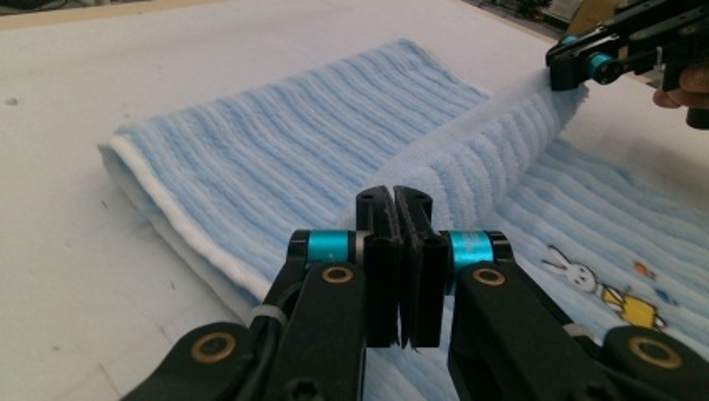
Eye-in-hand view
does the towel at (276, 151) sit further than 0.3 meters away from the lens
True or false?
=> false
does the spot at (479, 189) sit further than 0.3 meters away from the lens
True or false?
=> false
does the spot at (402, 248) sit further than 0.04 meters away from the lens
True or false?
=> true
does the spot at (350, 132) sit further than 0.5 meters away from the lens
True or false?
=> false
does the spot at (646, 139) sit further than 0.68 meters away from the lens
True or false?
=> false
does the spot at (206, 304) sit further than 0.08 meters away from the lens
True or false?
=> true
